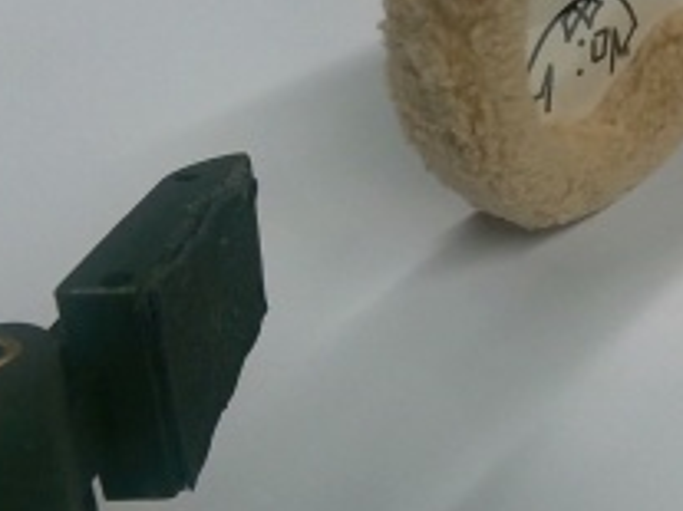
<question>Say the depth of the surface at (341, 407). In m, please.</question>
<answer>0.167 metres</answer>
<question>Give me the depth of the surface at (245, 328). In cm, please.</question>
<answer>10.3 centimetres</answer>
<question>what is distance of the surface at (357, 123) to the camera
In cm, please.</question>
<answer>23.0 centimetres</answer>
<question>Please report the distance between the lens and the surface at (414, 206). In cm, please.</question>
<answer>20.8 centimetres</answer>
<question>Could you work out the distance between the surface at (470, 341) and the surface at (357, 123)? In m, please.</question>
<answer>0.086 metres</answer>
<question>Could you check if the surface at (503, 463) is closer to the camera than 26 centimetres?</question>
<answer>Yes</answer>
